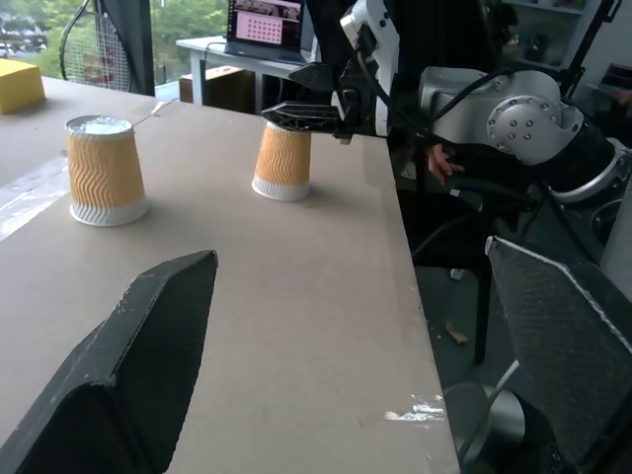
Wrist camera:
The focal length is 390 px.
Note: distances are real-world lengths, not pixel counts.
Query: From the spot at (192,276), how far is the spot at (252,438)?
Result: Measured in 3D, the distance from the spot at (192,276) to the spot at (252,438) is 16.6 cm.
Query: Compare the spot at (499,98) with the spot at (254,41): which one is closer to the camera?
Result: Looking at the spot at (499,98) and the spot at (254,41), what sits nearer the lens is the spot at (499,98).
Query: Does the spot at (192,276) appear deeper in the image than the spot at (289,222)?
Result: no
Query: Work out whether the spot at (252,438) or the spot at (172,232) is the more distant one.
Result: Comparing how far the spot at (252,438) and the spot at (172,232) are from the camera, the farther is the spot at (172,232).
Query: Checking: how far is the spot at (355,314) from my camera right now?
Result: In camera coordinates, the spot at (355,314) has a depth of 31.0 cm.
